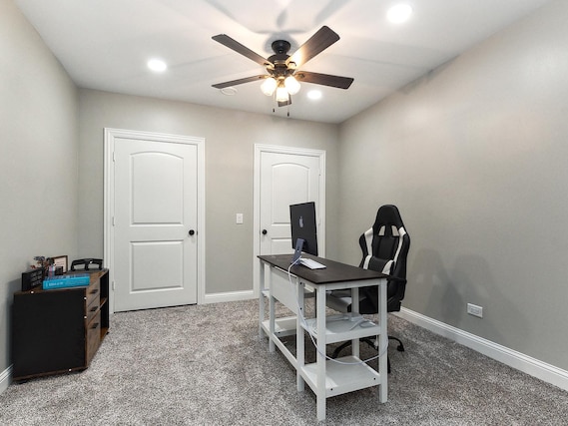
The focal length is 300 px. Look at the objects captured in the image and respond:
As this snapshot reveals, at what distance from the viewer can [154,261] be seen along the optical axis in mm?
3703

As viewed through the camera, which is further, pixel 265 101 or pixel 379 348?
pixel 265 101

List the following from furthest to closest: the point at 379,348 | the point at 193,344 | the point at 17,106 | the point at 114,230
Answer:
1. the point at 114,230
2. the point at 193,344
3. the point at 17,106
4. the point at 379,348

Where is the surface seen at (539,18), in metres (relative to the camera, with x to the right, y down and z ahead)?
(1.79, -1.36, 2.05)

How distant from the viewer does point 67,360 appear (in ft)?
7.15

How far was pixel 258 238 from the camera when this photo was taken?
13.6 ft

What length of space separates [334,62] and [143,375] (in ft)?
9.84

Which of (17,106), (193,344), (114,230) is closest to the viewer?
(17,106)

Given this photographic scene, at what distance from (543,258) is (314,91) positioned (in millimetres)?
2637

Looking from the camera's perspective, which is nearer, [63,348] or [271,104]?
[63,348]

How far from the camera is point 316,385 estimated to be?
167 cm

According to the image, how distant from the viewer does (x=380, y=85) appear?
10.8 feet

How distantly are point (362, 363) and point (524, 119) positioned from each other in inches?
82.4

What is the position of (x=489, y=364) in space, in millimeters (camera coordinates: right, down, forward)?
(1556, 1146, 2230)

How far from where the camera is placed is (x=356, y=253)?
4.16m

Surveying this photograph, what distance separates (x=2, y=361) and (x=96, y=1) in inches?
96.2

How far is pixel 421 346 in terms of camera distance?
256cm

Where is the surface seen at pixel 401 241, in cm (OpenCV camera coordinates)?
(90, 22, 228)

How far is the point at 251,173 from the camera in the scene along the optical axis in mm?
4126

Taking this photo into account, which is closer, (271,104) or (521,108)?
(521,108)

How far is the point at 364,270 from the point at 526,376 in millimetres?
1370

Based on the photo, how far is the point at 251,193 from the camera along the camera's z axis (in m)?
4.13

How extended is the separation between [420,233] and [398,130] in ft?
3.94
